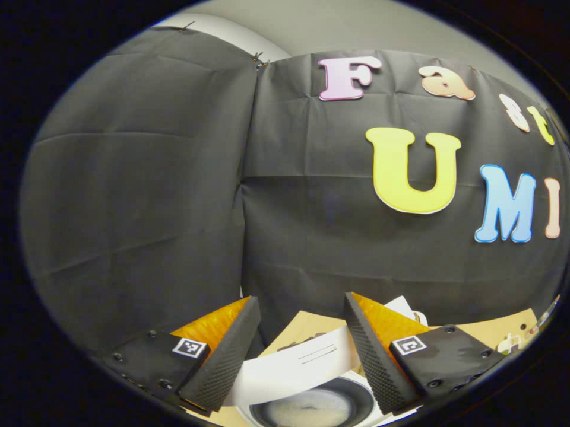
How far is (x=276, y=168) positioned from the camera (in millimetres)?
722

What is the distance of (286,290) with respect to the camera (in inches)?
29.20

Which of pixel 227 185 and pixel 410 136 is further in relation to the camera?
pixel 227 185

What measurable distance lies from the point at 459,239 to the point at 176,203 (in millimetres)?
992

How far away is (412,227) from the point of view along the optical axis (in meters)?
0.53

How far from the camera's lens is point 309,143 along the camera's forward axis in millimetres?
659

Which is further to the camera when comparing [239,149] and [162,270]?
[239,149]

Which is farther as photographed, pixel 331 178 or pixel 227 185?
pixel 227 185

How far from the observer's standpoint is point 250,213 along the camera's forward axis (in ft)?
2.58

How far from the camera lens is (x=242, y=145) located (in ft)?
2.52

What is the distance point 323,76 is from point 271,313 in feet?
4.15

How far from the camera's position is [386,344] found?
0.07 meters

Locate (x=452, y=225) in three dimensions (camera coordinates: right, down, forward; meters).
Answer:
(0.561, 0.045, 0.455)

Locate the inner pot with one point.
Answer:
[312,409]

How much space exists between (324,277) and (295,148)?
0.56 meters

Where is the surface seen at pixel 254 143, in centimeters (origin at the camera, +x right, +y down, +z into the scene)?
(-13.6, -34.5, 76.5)

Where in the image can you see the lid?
[297,368]

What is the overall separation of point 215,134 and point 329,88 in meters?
0.51

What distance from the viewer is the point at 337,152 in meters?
0.61
